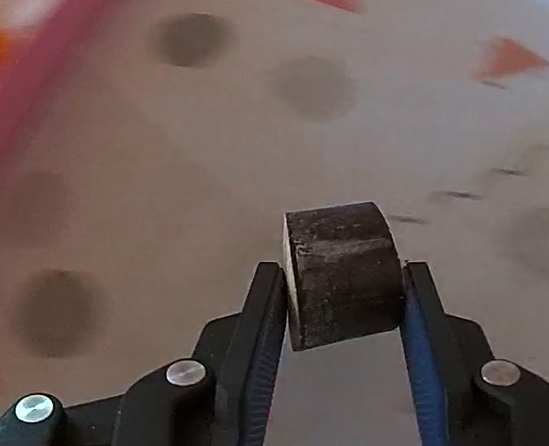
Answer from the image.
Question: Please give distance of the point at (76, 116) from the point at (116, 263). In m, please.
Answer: About 0.066 metres.

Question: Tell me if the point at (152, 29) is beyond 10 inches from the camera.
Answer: Nope.

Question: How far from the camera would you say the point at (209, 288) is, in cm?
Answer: About 16.1 centimetres.

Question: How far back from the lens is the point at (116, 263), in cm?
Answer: About 16.7 centimetres.

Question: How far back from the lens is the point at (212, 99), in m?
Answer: About 0.188 metres.

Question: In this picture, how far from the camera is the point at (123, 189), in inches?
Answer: About 7.0 inches.

